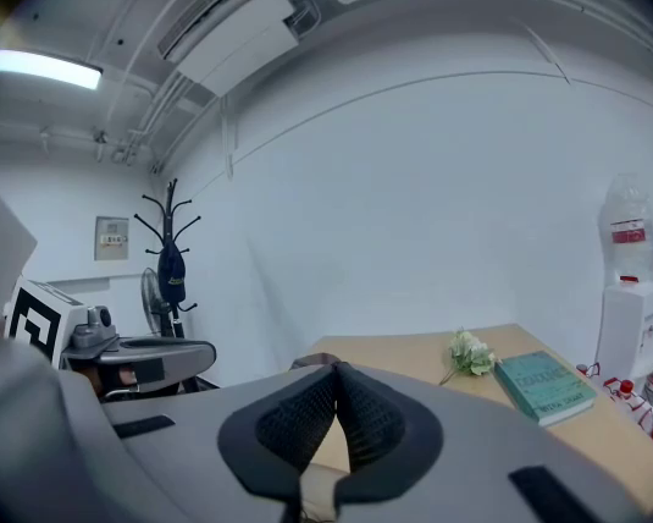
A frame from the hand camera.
* **camera range to pixel [297, 309]:** 1.3 metres
* **camera-to-pixel [370, 111] distance:** 1.0 metres
* **lens-to-pixel [392, 106] distance:** 1.0 metres
* **pixel [212, 337] depth value:** 1.9 metres
* **pixel [271, 314] vs pixel [350, 285] nearer camera:** Pixel [350, 285]
